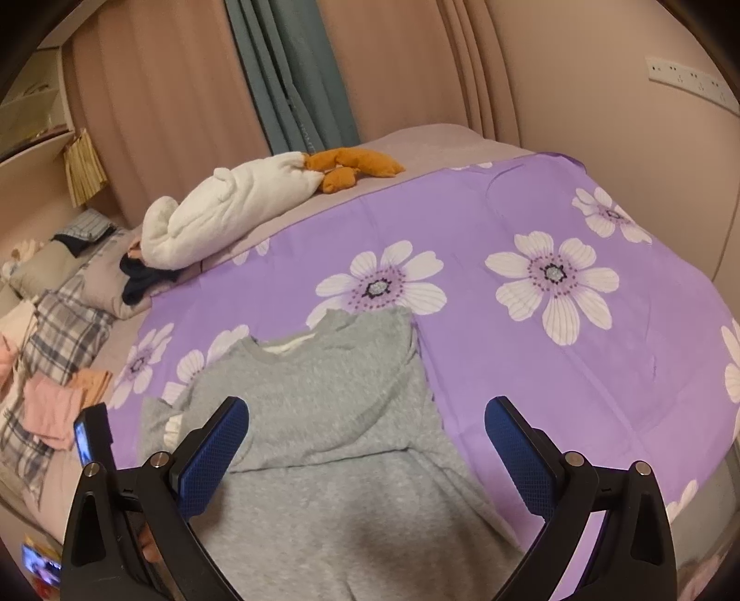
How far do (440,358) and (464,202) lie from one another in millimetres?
390

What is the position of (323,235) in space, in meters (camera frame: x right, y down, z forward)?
(-0.103, -0.184, 0.615)

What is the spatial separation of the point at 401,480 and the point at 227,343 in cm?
38.2

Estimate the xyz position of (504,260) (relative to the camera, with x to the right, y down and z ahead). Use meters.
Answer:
(0.225, -0.096, 0.430)

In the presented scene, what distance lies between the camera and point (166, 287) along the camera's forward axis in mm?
698

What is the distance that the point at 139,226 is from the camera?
3.112 feet

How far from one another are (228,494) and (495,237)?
0.579 metres

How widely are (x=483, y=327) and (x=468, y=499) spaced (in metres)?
0.216

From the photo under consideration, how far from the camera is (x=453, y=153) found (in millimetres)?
751

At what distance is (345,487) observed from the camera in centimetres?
24.0

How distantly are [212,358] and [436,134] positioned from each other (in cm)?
113.7

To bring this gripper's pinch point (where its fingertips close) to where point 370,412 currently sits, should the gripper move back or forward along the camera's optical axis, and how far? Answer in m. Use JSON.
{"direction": "forward", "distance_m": 0.148}

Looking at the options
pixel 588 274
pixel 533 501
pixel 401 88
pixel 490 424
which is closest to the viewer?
pixel 533 501

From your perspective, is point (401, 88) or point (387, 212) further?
point (401, 88)

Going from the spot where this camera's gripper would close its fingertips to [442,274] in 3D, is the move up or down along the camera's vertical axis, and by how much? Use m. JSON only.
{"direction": "up", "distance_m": 0.105}

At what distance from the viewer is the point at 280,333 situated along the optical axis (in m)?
0.450

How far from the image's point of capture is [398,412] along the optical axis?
27.7cm

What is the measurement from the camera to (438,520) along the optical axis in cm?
19.5

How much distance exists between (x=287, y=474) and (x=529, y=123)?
1.705 m

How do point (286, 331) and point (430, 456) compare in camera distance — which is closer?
point (430, 456)

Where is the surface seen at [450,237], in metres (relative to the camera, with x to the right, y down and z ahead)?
(0.155, -0.153, 0.516)

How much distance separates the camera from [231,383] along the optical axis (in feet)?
1.262

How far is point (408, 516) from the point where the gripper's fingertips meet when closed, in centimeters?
16.1

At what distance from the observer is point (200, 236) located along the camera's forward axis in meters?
0.595

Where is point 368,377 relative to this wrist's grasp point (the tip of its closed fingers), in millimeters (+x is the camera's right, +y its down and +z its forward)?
(-2, 32, 197)

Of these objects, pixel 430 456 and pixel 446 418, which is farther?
pixel 446 418

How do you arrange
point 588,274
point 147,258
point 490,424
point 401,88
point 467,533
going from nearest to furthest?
point 490,424 < point 467,533 < point 588,274 < point 147,258 < point 401,88
